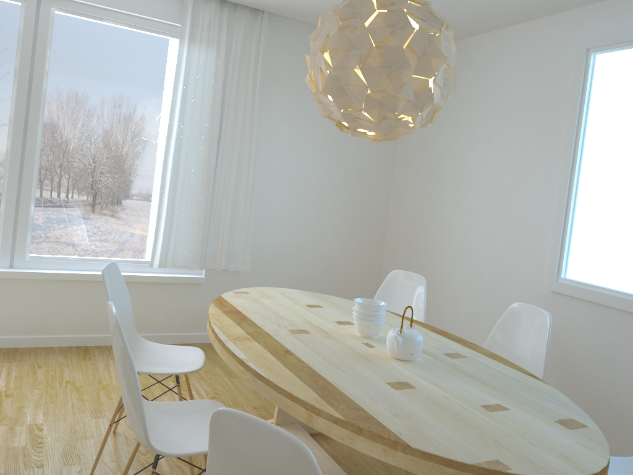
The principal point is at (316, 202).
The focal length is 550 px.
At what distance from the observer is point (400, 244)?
195 inches

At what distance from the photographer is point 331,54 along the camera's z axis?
6.90 feet

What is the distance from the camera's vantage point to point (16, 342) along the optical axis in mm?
3821

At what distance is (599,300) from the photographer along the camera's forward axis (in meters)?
3.13

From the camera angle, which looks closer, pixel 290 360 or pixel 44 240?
pixel 290 360

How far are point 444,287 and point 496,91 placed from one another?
1.56 meters

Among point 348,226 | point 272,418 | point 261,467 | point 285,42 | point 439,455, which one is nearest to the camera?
point 261,467

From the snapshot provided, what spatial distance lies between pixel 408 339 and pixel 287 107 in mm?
2863

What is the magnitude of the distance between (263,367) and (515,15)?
10.0 feet

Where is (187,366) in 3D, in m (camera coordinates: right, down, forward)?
(-0.60, 0.77, 2.57)

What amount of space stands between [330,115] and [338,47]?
1.01 feet

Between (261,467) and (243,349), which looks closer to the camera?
(261,467)

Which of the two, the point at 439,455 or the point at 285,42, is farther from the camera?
the point at 285,42

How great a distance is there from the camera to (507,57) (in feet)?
13.1

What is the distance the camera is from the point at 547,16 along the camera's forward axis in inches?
146

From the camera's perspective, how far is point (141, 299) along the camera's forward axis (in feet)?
13.7

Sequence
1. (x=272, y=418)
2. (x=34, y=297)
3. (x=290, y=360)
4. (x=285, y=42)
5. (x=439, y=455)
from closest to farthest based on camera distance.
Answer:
(x=439, y=455), (x=290, y=360), (x=272, y=418), (x=34, y=297), (x=285, y=42)

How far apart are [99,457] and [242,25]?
3174mm

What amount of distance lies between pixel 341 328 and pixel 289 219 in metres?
2.22

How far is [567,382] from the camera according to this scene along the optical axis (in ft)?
10.9

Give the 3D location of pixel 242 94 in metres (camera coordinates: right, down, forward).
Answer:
(-0.59, -0.86, 4.35)

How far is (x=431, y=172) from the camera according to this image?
4658mm

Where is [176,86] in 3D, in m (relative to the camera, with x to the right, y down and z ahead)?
(-1.06, -0.89, 4.16)
